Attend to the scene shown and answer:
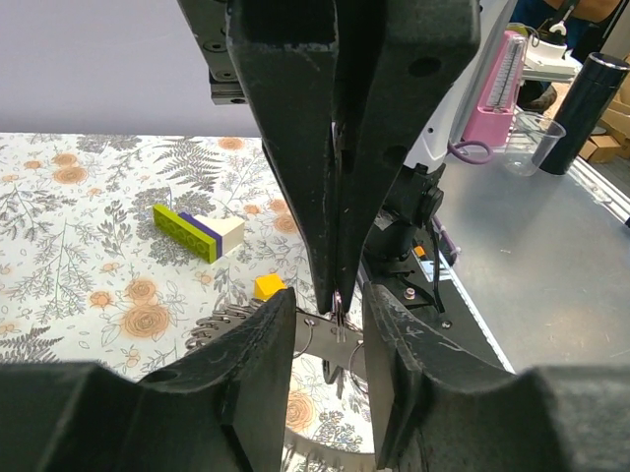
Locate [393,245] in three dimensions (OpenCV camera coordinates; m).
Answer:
(0.095, 0.011, 0.509)

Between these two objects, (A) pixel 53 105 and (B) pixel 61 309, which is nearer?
(B) pixel 61 309

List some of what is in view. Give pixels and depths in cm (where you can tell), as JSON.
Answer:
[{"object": "clear beaker", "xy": [535, 138]}, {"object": "black flask", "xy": [594, 103], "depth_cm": 70.2}]

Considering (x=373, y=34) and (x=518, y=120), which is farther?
(x=518, y=120)

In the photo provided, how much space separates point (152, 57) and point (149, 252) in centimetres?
32.5

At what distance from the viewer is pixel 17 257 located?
1.533 ft

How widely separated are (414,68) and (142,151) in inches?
24.98

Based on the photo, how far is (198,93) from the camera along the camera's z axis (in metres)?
0.698

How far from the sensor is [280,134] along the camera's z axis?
107 millimetres

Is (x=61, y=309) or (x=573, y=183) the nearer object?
(x=61, y=309)

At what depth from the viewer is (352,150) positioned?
117 millimetres

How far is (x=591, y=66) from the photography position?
0.687 meters

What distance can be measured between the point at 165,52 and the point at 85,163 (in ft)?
0.668

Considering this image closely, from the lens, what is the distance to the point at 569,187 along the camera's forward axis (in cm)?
76.4

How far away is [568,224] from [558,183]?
136 millimetres

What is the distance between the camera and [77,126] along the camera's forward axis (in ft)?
2.244

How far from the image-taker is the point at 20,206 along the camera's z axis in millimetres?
529

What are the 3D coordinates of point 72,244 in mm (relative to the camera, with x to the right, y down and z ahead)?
(-277, 10, 493)
